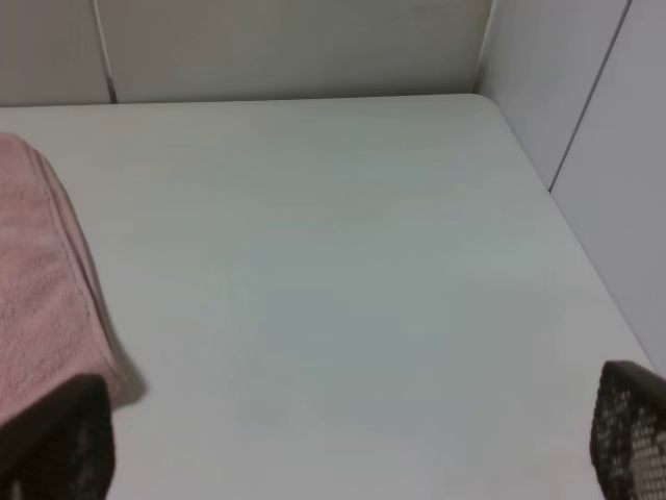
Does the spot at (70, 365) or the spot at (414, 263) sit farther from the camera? the spot at (414, 263)
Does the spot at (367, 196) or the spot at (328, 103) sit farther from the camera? the spot at (328, 103)
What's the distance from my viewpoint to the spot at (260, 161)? 59.4 cm
